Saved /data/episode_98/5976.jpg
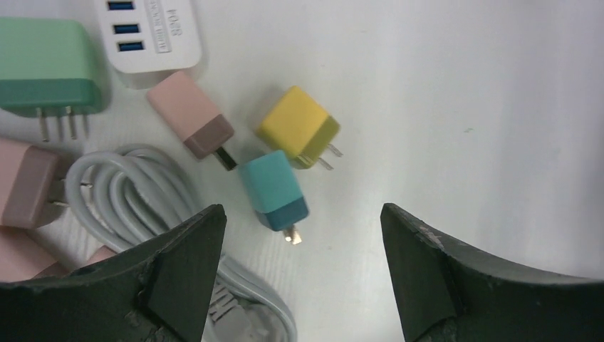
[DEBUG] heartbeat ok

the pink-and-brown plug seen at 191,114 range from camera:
0.167 m
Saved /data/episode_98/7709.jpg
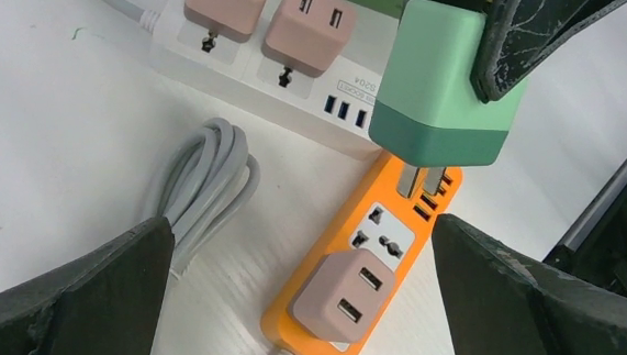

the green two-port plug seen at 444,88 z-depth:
0.127 m
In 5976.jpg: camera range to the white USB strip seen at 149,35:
0.169 m
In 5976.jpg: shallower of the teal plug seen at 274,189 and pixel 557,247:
the teal plug seen at 274,189
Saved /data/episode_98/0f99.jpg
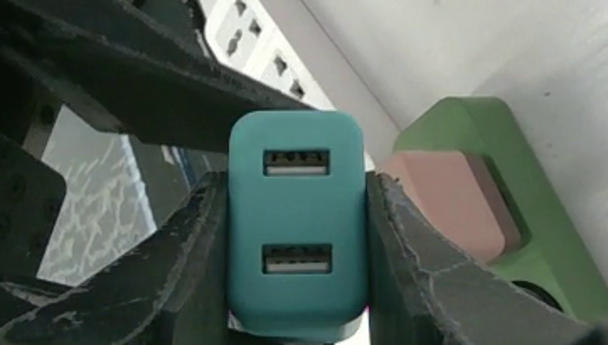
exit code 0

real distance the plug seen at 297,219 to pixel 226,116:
0.040 m
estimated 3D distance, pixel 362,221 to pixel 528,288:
0.159 m
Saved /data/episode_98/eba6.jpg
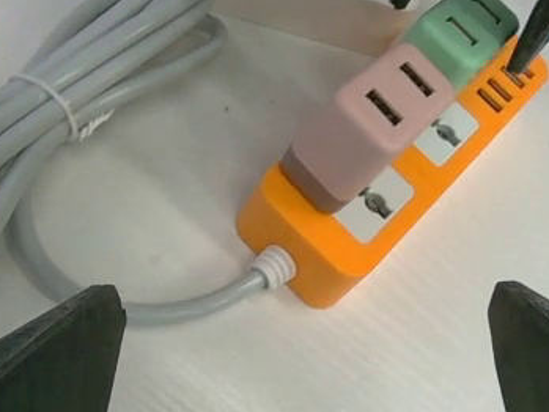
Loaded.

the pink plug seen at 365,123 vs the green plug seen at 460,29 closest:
the pink plug
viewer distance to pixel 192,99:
0.268 m
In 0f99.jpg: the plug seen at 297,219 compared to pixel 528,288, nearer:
the plug seen at 297,219
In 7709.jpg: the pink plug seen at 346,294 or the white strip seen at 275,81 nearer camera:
the pink plug
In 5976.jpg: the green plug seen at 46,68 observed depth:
0.154 m
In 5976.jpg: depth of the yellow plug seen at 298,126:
0.204 m
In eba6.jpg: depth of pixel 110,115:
0.254 m
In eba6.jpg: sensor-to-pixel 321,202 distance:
0.220 m
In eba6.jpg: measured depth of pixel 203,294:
0.234 m
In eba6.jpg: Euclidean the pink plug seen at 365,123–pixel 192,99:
0.098 m
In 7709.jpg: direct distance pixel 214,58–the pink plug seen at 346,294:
0.152 m
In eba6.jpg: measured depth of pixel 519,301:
0.126 m
